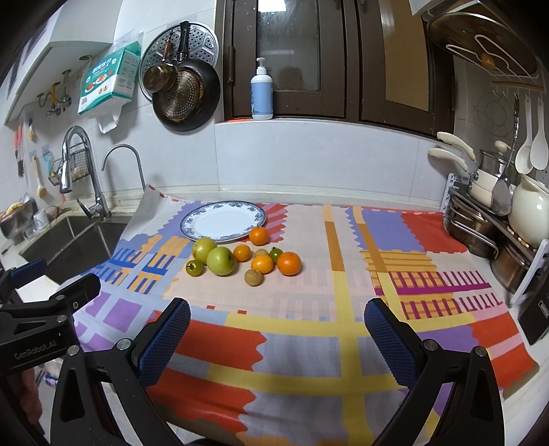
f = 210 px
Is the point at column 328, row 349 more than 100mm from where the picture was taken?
yes
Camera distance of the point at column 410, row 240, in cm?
45cm
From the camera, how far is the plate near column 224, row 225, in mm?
510mm
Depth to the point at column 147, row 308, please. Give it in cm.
28cm
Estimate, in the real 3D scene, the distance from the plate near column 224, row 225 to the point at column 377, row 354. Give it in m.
0.43m
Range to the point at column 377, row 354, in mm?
219mm
